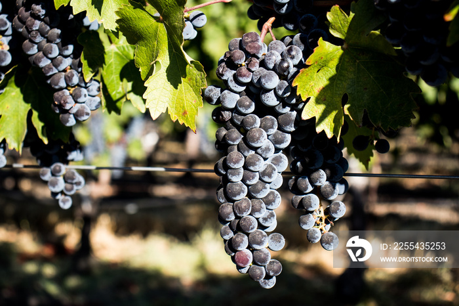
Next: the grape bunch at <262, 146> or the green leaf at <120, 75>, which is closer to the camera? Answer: The grape bunch
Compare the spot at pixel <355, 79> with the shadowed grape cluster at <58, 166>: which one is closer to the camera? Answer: The spot at pixel <355, 79>
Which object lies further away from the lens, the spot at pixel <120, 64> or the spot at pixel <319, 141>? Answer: The spot at pixel <120, 64>
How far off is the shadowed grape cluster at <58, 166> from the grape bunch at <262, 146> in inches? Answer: 9.0 inches
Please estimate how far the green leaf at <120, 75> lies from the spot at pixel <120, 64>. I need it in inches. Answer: 0.4 inches
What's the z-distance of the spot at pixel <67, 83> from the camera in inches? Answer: 19.3 inches
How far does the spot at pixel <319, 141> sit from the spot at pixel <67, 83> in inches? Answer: 8.7 inches
